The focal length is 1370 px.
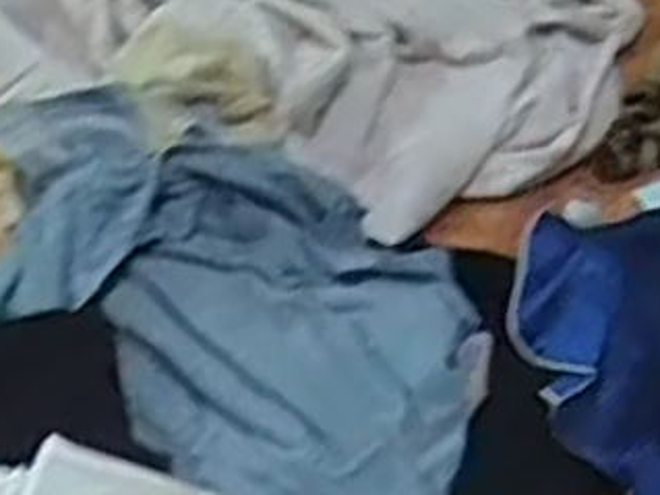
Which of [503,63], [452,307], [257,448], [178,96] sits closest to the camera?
[257,448]

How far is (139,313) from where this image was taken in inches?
30.32

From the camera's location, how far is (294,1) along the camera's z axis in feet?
3.447

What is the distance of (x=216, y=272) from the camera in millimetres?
798

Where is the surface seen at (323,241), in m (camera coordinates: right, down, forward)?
(-0.004, -0.004, 0.843)

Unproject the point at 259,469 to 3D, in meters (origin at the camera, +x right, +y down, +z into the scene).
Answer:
(-0.037, 0.117, 0.734)

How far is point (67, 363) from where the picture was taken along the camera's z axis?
2.440ft

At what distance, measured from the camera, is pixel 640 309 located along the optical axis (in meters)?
0.823

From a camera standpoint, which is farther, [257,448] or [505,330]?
[505,330]

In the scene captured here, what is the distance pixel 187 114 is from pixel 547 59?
318 millimetres

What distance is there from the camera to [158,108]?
89.8cm

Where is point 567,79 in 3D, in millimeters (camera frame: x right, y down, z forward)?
(183, -129, 1043)

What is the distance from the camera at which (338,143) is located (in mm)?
1011

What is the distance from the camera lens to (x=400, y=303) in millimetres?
819

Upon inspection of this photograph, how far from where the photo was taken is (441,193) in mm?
1005

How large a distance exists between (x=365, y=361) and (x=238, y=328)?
74 millimetres

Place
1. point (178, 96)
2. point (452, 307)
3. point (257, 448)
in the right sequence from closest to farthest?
point (257, 448)
point (452, 307)
point (178, 96)

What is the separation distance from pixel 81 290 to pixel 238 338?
8.9 centimetres

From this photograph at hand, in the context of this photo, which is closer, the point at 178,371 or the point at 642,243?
the point at 178,371

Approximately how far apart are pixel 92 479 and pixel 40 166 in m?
0.229

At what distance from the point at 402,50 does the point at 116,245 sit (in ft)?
1.234

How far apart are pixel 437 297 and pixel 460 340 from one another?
0.036 meters
